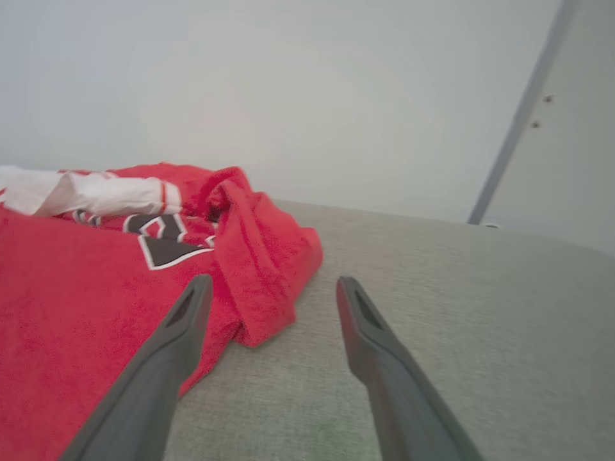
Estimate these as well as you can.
Input: how far between the spot at pixel (307, 86) and the spot at pixel (509, 358)
A. 87.4 cm B. 44.2 cm
Output: B
Input: Identify the one closer to the camera: the spot at pixel (418, 26) or the spot at pixel (423, 353).
A. the spot at pixel (423, 353) B. the spot at pixel (418, 26)
Output: A
Input: If you measured straight from the spot at pixel (9, 383) to the spot at pixel (423, 353) with a ruler, what would you get?
A. 9.1 cm B. 21.9 cm C. 5.9 cm D. 14.1 cm
Output: B
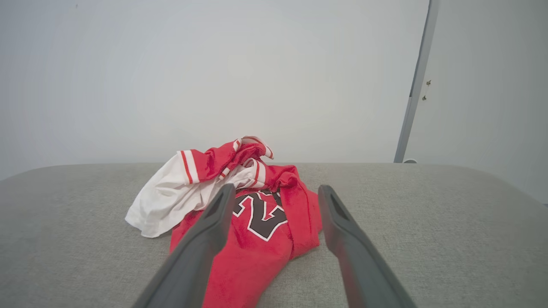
Input: how far between the spot at pixel (289, 244) and the spot at pixel (199, 45)
A. 105.6 cm B. 51.3 cm C. 24.9 cm
Output: B
Input: If you measured straight from the spot at pixel (66, 74) to the spot at pixel (382, 106) with a ruler, what would you get?
A. 83.9 cm B. 50.2 cm C. 140.2 cm D. 30.0 cm
Output: A
